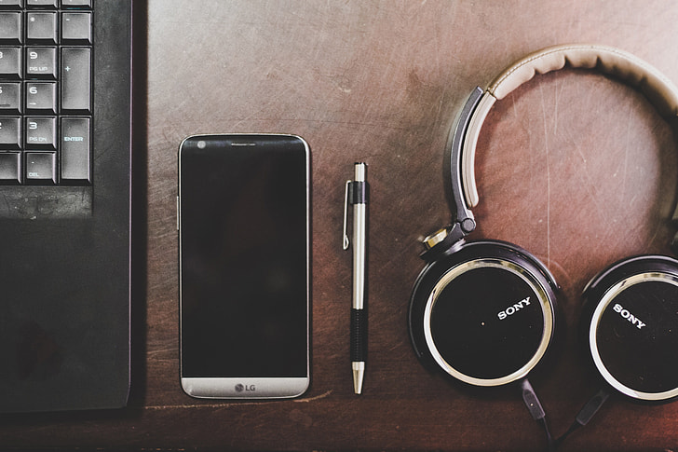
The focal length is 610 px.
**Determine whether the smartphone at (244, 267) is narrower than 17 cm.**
yes

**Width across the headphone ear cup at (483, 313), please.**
8.4 cm

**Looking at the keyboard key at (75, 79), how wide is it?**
1.6 cm

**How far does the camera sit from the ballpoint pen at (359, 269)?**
34.8 cm

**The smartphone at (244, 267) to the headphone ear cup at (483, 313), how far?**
13.6 cm

